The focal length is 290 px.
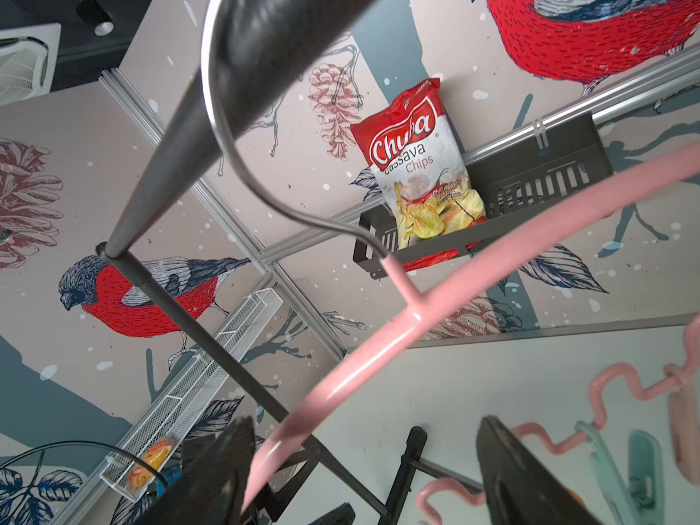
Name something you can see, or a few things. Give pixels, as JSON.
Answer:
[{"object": "thin pink arched plastic hanger", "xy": [416, 316]}]

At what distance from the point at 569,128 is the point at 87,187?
2.937 feet

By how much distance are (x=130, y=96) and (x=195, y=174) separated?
2.730 feet

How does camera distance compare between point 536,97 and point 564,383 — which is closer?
point 536,97

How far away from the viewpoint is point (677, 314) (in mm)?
530

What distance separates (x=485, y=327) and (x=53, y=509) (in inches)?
35.73

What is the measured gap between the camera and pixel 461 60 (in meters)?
0.459

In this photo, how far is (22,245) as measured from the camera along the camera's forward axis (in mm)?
561

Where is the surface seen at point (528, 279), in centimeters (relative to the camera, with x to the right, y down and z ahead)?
(40.0, 3.7, 64.0)

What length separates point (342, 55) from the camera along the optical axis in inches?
20.50

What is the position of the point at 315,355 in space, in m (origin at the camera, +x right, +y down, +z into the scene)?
(-0.113, 0.291, 0.999)

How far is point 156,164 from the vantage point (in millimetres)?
111

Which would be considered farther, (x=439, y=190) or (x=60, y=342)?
(x=60, y=342)

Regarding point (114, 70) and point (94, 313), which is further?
point (114, 70)

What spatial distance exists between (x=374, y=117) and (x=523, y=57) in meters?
0.236

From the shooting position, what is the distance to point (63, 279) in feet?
1.938

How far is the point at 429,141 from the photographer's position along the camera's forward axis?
0.433 m

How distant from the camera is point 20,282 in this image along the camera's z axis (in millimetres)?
550
